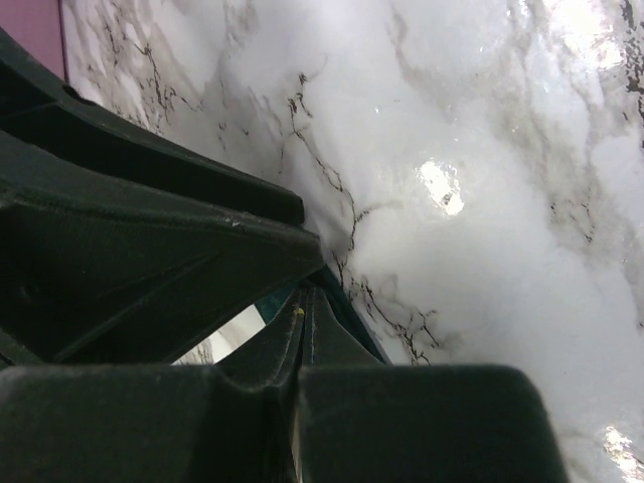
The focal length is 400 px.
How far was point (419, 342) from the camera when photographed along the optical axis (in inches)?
5.56

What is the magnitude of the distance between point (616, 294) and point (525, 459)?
0.319ft

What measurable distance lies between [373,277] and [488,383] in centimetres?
11.2

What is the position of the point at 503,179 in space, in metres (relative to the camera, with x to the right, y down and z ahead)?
(0.051, -0.018, 0.112)

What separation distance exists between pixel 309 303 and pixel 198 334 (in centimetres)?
3.5

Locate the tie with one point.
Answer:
[270,303]

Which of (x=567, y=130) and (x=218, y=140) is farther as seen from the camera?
(x=218, y=140)

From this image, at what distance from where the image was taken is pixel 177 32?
6.68 inches

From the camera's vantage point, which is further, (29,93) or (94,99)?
(94,99)

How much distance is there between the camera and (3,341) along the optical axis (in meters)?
0.085

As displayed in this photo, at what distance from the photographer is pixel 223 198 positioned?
0.136 m

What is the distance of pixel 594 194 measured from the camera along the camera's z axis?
10.1 cm

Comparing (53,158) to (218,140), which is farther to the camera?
(218,140)

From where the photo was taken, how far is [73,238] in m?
0.090

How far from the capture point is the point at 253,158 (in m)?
0.164

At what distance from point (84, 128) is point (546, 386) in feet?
0.511

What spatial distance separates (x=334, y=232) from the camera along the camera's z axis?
15.0cm

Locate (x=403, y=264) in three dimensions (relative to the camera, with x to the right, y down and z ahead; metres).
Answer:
(0.027, 0.007, 0.137)
